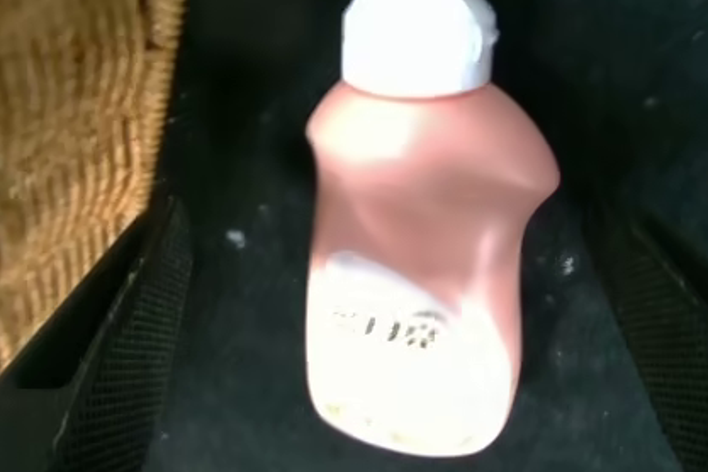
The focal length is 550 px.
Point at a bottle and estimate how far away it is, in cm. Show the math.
Location: (438, 174)
Opposite edges: (318, 187), (524, 229)
Apparent size = √((524 − 318)² + (229 − 187)²) = 210 px
Real size ≈ 4.1 cm
Depth = focal length × real size ÷ apparent size = 550 × 4.1 ÷ 210 = 10.7 cm
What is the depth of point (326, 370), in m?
0.122
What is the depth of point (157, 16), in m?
0.123
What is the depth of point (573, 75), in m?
0.113
